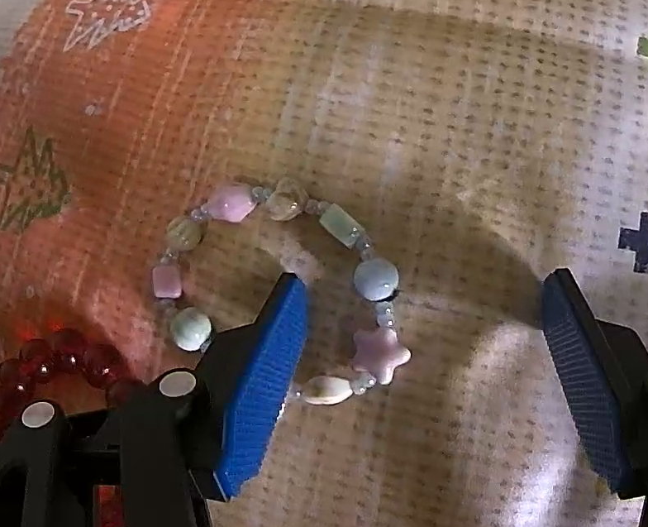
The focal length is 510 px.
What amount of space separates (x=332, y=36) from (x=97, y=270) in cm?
9.7

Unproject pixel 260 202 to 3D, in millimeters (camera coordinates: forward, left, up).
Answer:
(132, 17, 16)

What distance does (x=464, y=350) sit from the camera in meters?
0.11

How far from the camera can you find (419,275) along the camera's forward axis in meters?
0.12

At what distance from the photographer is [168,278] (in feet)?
0.44

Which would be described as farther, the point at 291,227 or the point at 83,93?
the point at 83,93

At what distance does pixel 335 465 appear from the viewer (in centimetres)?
11.7

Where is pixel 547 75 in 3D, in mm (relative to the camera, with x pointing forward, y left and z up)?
(119, -59, 49)

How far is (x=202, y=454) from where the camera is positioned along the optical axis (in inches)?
2.95

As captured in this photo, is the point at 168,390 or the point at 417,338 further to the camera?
the point at 417,338

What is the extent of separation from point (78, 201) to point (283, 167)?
0.07 m

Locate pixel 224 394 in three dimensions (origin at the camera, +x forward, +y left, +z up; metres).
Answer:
(0.085, 0.018, -0.023)

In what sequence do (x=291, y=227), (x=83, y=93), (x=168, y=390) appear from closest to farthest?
(x=168, y=390) < (x=291, y=227) < (x=83, y=93)

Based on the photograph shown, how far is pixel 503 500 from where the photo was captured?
106 mm

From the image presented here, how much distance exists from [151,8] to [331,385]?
0.14m

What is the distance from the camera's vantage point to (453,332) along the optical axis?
11.5 cm

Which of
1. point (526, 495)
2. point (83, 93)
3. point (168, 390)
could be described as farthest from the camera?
point (83, 93)

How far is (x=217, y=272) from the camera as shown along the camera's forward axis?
132 millimetres

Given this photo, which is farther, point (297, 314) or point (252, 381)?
point (297, 314)

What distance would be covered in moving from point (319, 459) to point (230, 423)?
0.05 meters

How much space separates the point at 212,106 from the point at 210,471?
0.342ft

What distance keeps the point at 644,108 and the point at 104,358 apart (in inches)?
6.46

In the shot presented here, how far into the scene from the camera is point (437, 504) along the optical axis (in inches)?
4.32
